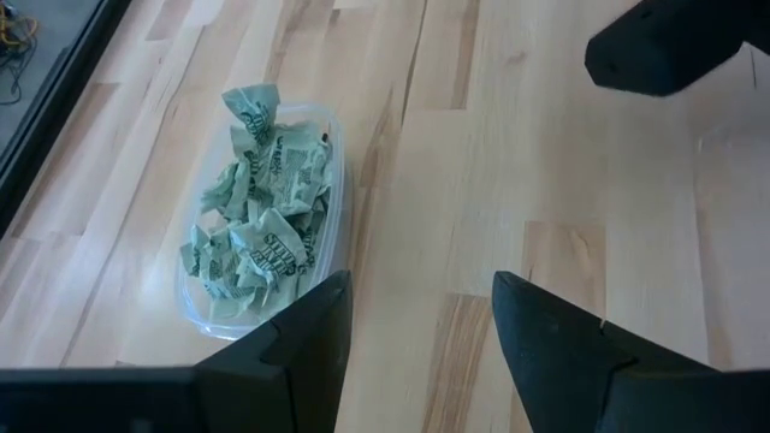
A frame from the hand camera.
[request] Along the approach vector, what's the offset from the TCP to the packet-filled tub at x=225, y=328? Answer in inches. No need to be exact. Tell me briefly.
[reply] 3 in ahead.
[request] How far left or right should I steer the arm to line up with the packet-filled tub at x=225, y=328? Answer in inches. No need to be exact. Tell me briefly.
[reply] About 4 in left.
